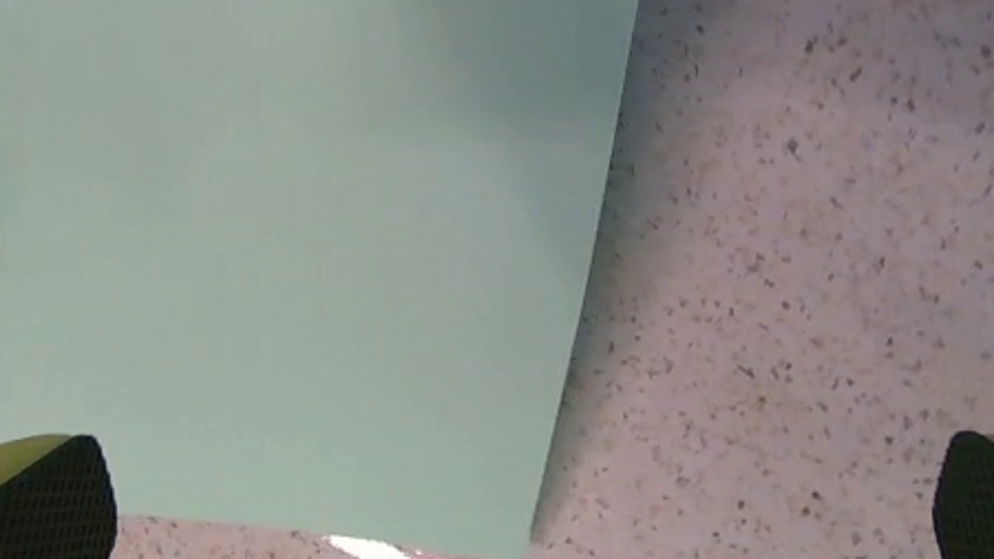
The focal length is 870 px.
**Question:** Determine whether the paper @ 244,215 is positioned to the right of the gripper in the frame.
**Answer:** No

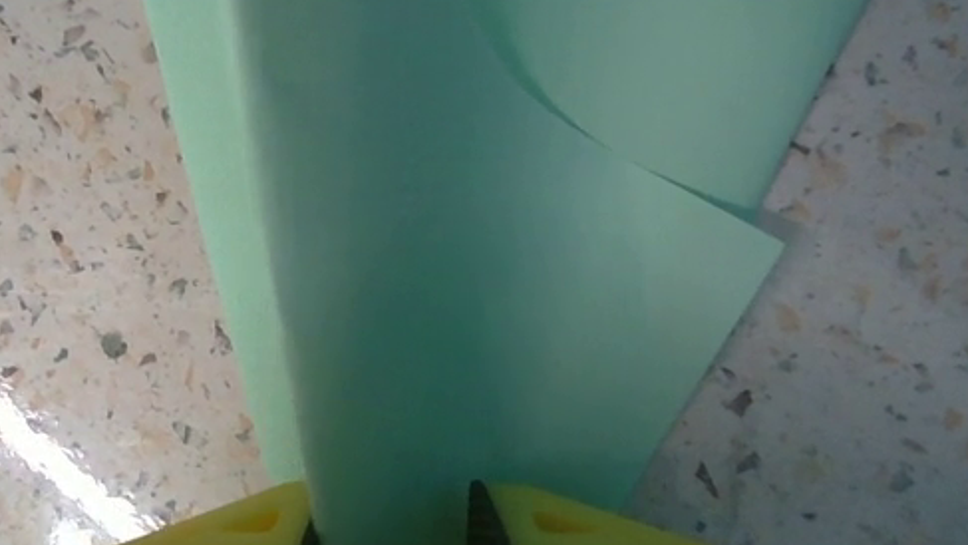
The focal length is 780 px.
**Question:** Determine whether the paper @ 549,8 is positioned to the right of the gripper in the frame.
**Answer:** Yes

